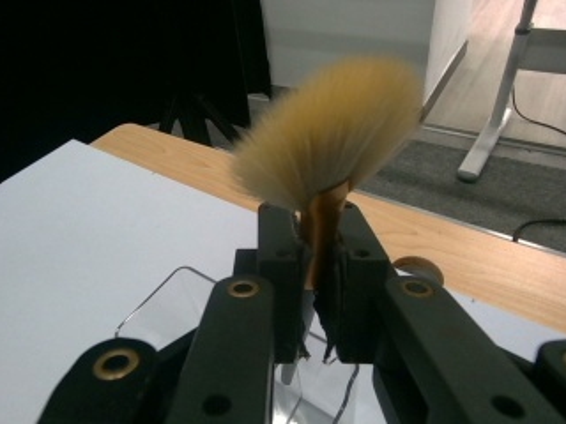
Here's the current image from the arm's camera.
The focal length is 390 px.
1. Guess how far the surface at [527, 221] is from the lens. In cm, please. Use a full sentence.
The surface at [527, 221] has a depth from the camera of 119 cm.
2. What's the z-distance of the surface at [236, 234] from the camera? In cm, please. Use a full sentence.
The camera is separated from the surface at [236, 234] by 41 cm.
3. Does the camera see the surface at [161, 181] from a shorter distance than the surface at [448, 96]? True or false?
true
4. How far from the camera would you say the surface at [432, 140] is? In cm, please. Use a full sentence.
The surface at [432, 140] has a depth from the camera of 155 cm.
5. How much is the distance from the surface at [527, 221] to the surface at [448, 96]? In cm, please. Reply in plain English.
Straight-line distance, the surface at [527, 221] to the surface at [448, 96]: 81 cm.
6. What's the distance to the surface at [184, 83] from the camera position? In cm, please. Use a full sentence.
In this image, the depth of the surface at [184, 83] is roughly 148 cm.
